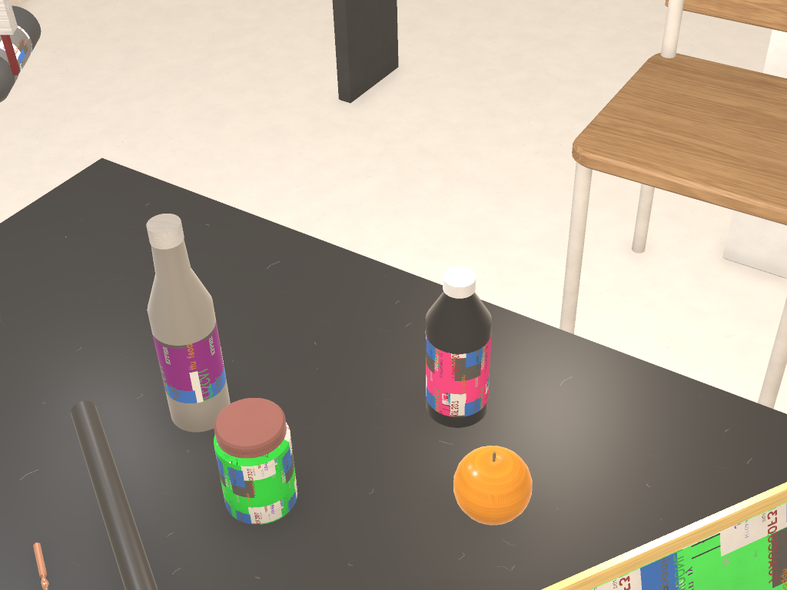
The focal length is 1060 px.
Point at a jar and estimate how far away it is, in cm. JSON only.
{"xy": [255, 461], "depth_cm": 89.5}
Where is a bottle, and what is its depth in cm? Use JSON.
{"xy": [457, 353], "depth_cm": 97.4}
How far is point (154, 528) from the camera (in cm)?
95.1
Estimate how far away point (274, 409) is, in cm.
91.7
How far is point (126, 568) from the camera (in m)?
0.889
